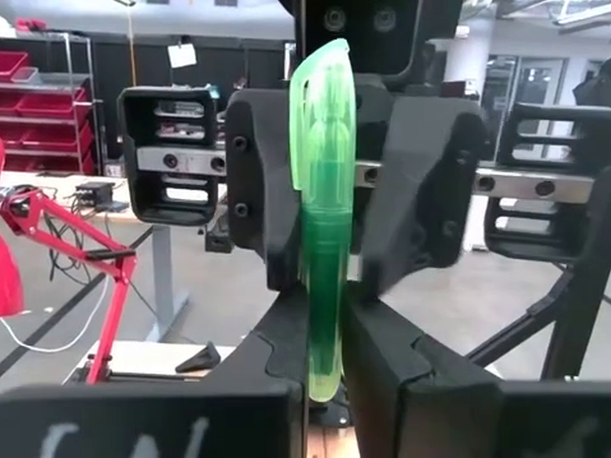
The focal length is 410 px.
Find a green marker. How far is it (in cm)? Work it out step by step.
Position in the image: (320, 88)
Opposite edges: (322, 47), (322, 401)
Apparent size = 401 − 47 = 354 px
Real size ≈ 8.7 cm
Distance = focal length × real size / apparent size = 410 × 8.7 / 354 = 10.1 cm
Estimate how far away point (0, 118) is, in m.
4.170
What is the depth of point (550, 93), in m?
4.806
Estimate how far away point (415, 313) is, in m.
2.645
